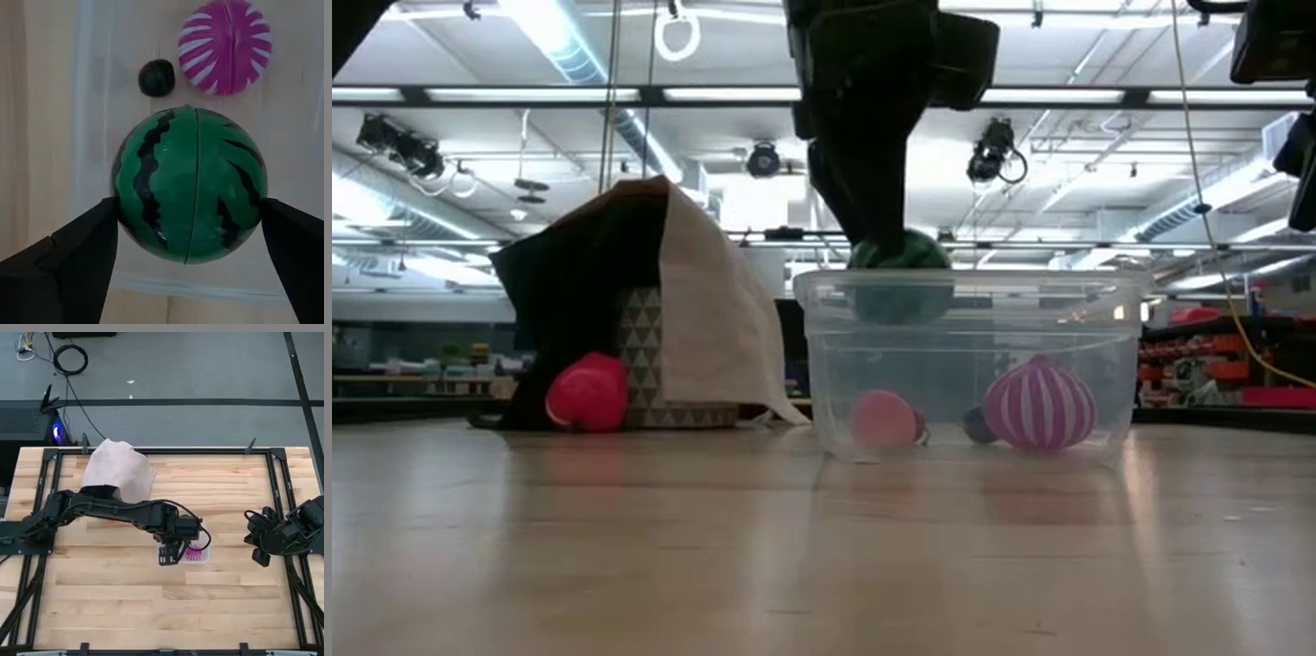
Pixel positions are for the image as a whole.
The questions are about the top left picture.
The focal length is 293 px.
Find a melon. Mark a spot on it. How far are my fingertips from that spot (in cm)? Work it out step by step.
Where the fingertips would meet: pixel (191, 216), depth ≈ 11.0 cm
Melon: pixel (188, 184), depth ≈ 9.1 cm
Forward = object depth − fingertip depth = 9.1 − 11.0 = -1.9 cm
Right of the fingertips ≈ -0.3 cm
Down from the fingertips ≈ -1.3 cm
Distance = √(forward² + right² + down²) = √((-1.9)² + (-0.3)² + (-1.3)²) = 2.3 cm
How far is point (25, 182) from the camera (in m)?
0.220
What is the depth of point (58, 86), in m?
0.210
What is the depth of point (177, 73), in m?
0.203
